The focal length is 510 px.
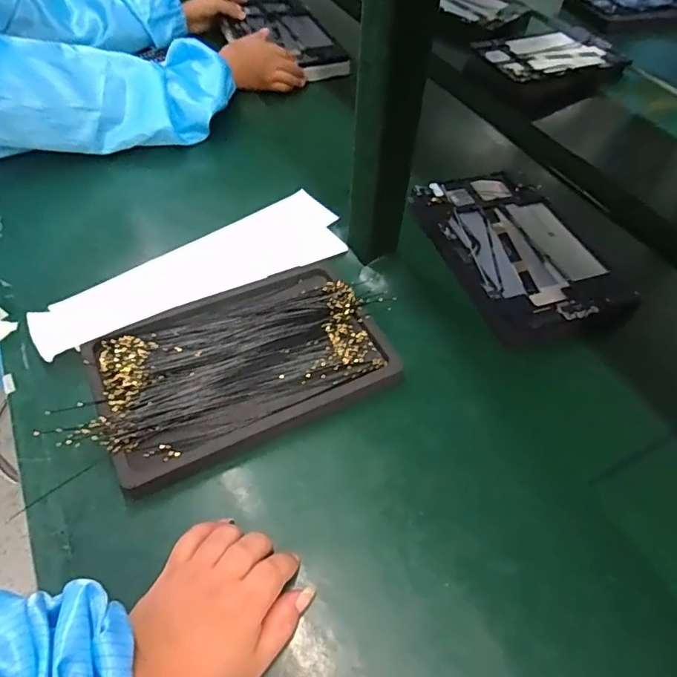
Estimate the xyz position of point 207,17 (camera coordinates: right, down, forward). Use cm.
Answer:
(-21.5, -52.7, 83.8)

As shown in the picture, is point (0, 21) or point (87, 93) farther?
point (0, 21)

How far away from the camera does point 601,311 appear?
502 millimetres

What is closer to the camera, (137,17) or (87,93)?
(87,93)

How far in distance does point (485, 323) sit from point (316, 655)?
1.052 ft

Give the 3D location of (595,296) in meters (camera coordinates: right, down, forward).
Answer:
(0.261, -0.043, 0.518)

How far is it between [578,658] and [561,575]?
0.169 feet

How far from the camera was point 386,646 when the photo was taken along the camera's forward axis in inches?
13.42

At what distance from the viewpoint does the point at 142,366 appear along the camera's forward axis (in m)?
0.438

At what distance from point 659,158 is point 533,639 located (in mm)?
1385

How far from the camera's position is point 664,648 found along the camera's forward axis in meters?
0.336

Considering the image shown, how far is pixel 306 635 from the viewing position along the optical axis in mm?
342

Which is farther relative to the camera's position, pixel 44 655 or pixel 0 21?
pixel 0 21

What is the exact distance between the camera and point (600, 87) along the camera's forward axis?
2.747 ft

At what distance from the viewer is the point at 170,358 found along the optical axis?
1.468ft

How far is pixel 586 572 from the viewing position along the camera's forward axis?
1.213ft

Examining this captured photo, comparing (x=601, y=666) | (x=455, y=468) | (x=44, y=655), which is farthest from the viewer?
(x=455, y=468)

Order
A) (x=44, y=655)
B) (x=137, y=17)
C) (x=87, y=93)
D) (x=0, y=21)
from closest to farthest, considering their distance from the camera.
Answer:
(x=44, y=655), (x=87, y=93), (x=0, y=21), (x=137, y=17)

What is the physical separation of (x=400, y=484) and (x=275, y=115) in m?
0.591

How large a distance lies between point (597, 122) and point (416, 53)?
1.382 meters

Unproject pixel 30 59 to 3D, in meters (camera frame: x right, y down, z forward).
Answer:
(-0.345, -0.314, 0.573)

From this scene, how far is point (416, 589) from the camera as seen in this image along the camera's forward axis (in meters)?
0.361

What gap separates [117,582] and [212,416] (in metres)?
0.134
